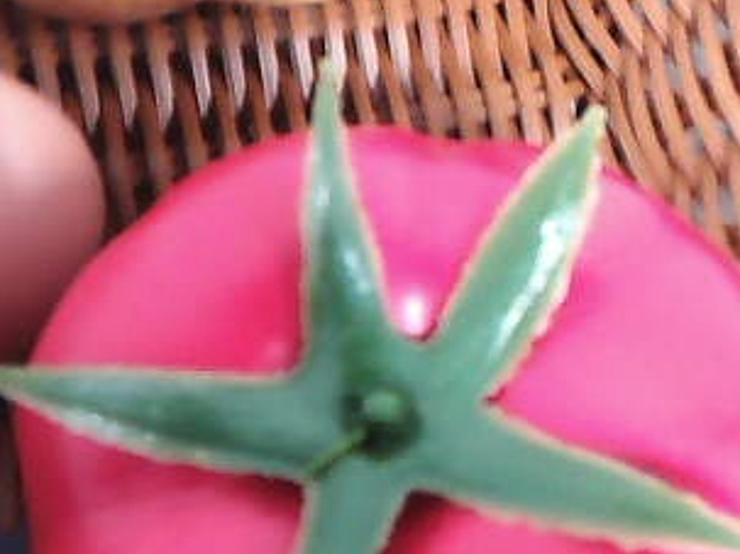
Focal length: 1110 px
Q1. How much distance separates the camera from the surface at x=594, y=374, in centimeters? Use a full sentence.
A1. The distance from the camera to the surface at x=594, y=374 is 8.8 centimeters.

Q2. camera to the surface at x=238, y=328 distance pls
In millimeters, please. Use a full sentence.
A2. In this image, the depth of the surface at x=238, y=328 is roughly 91 millimeters.

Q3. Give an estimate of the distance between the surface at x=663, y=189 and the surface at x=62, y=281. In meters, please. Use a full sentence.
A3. The real-world distance between the surface at x=663, y=189 and the surface at x=62, y=281 is approximately 0.086 meters.

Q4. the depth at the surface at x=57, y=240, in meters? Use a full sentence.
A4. The surface at x=57, y=240 has a depth from the camera of 0.137 meters.

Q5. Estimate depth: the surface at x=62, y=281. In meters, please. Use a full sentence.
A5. The depth of the surface at x=62, y=281 is 0.141 meters.

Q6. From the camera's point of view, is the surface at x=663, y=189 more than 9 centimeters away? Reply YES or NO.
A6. YES

